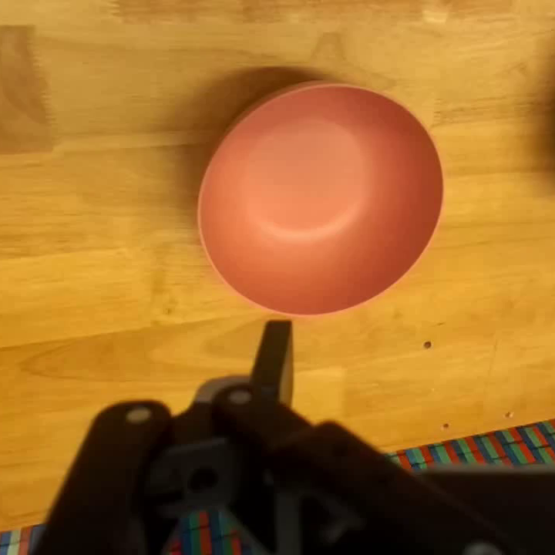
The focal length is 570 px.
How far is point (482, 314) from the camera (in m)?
0.555
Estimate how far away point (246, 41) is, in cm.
36.6
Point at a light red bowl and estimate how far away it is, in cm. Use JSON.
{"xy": [320, 197], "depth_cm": 43.9}
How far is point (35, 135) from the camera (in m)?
0.362
